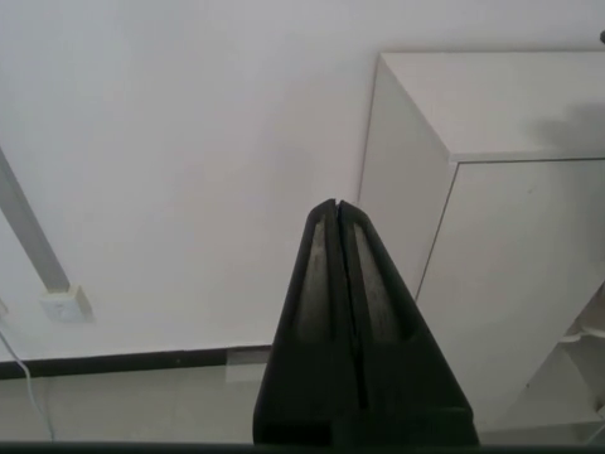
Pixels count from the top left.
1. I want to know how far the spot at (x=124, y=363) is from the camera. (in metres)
0.963 metres
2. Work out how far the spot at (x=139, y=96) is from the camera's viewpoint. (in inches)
22.4 inches
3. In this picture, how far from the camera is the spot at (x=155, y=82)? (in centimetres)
55.9 centimetres
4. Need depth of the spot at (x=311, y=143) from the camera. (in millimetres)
639 millimetres
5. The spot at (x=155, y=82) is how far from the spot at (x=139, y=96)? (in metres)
0.032 metres
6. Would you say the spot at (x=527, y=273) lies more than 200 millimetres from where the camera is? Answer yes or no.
yes
